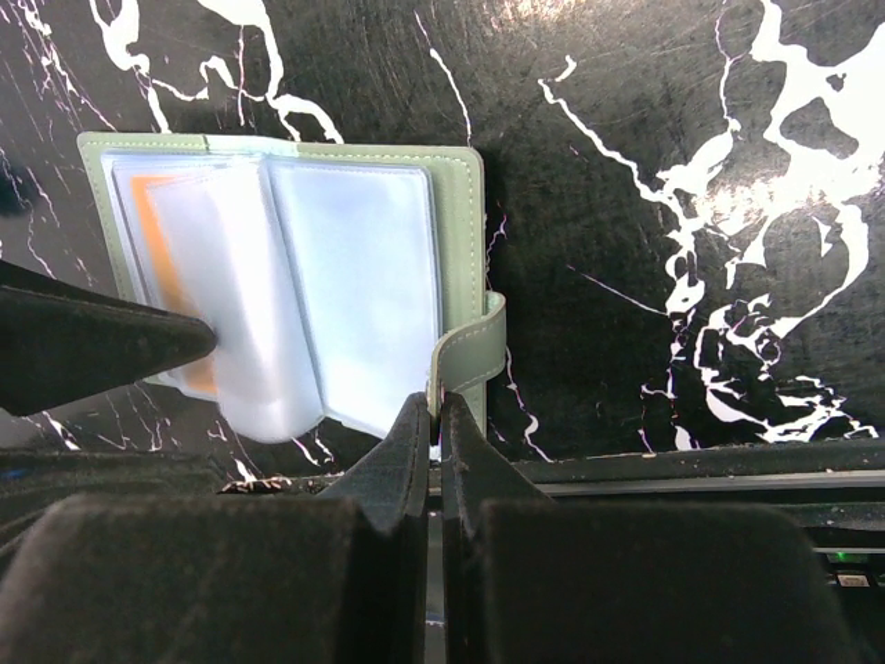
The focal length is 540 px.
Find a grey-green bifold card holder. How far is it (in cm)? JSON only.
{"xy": [329, 262], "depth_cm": 17.5}
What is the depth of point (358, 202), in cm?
16.0
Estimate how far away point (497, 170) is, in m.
0.16
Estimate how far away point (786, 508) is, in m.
0.18
